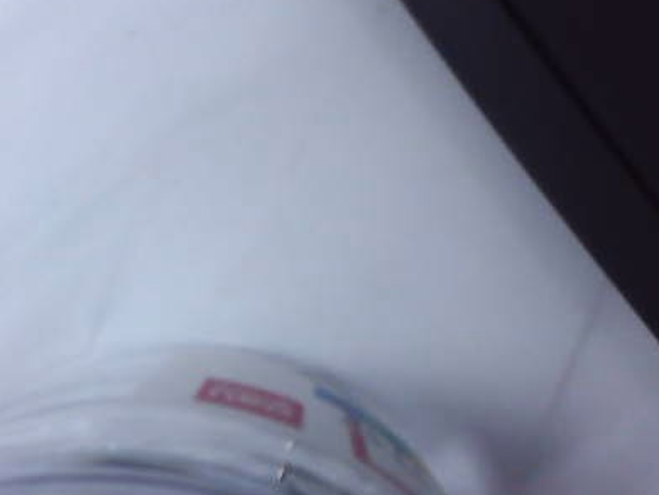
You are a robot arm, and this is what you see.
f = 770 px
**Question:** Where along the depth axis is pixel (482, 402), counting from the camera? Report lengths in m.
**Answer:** That's 0.130 metres.

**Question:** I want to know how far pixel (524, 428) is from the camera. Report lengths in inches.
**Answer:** 5.1 inches or so.

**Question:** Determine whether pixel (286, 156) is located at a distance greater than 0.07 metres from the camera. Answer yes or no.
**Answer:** yes

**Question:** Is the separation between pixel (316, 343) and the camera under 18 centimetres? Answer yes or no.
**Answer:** yes

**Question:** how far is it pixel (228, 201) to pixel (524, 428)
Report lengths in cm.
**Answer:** Approximately 6.2 centimetres.

